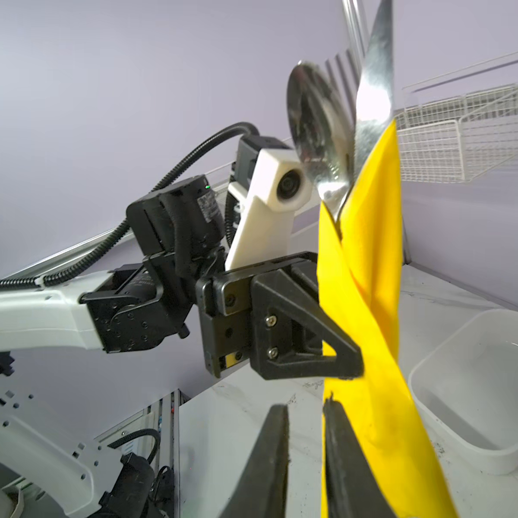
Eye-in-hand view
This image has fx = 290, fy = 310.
(1) is the basket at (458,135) left of the jaws
True or false?
Solution: False
(2) How far from the camera would you say the basket is? Round it. Don't use digits.
Solution: Thirty-eight centimetres
